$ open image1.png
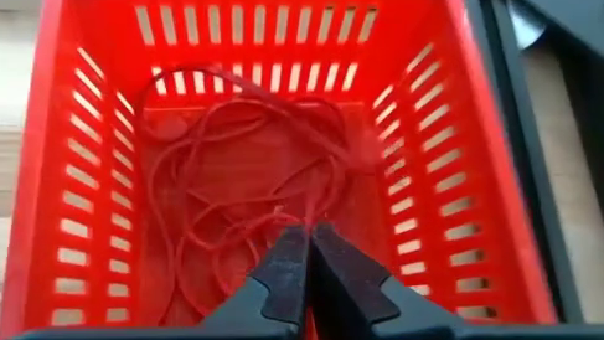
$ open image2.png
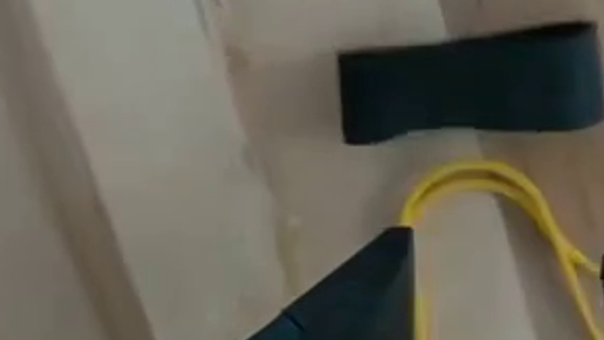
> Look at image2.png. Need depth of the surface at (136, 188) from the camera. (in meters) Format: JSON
{"answer_m": 0.170}
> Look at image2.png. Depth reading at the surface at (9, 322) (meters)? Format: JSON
{"answer_m": 0.186}
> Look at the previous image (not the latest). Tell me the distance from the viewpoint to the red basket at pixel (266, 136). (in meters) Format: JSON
{"answer_m": 0.153}
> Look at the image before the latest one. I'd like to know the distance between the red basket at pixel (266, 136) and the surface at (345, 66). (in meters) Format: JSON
{"answer_m": 0.039}
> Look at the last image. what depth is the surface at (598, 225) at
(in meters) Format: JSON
{"answer_m": 0.143}
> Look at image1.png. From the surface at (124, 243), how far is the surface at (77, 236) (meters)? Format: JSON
{"answer_m": 0.028}
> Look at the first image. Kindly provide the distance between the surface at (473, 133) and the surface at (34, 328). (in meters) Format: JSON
{"answer_m": 0.113}
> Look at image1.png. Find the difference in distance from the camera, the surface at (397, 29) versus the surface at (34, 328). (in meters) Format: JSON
{"answer_m": 0.057}
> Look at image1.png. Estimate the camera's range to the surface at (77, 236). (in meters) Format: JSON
{"answer_m": 0.100}
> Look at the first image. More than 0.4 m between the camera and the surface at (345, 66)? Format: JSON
{"answer": false}
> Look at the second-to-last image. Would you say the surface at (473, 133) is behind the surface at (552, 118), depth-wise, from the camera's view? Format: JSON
{"answer": false}
